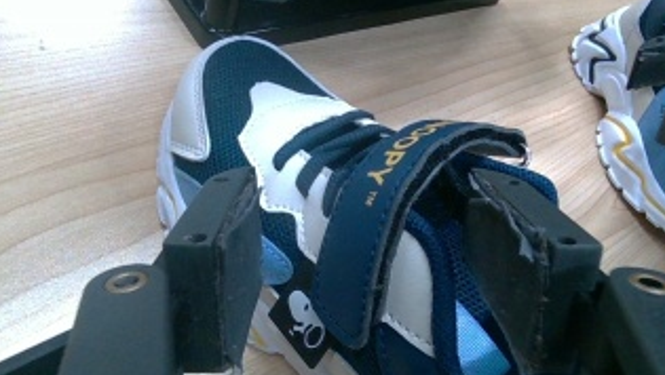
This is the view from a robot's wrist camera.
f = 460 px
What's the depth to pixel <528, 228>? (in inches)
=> 3.2
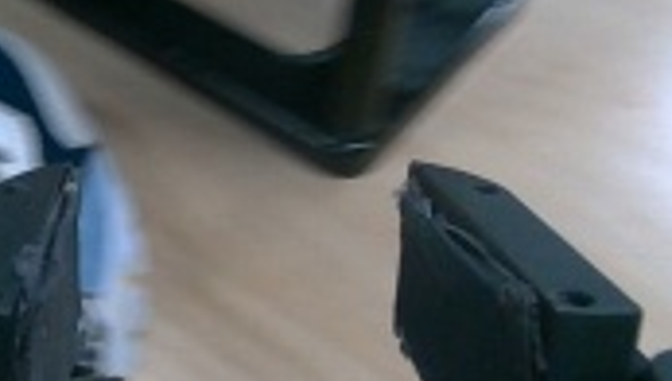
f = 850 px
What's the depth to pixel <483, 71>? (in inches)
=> 12.6
